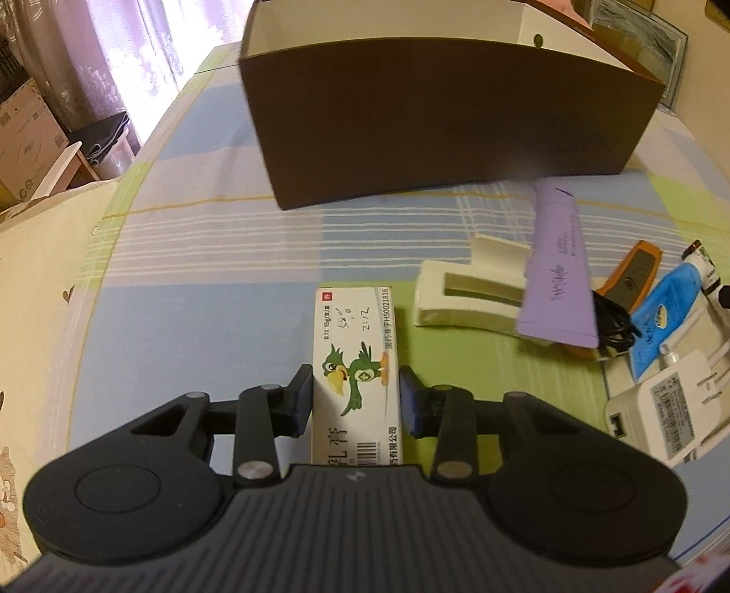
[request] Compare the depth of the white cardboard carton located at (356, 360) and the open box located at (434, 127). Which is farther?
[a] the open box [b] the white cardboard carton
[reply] [a] the open box
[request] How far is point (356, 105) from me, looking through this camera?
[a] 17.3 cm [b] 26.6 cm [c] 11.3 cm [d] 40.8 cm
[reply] [a] 17.3 cm
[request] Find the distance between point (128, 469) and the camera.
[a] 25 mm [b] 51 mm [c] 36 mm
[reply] [b] 51 mm
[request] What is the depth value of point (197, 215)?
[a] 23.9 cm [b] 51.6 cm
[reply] [a] 23.9 cm
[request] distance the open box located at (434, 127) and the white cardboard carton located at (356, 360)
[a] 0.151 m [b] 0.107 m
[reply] [a] 0.151 m
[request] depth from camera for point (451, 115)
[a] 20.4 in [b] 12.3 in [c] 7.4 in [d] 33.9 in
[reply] [c] 7.4 in
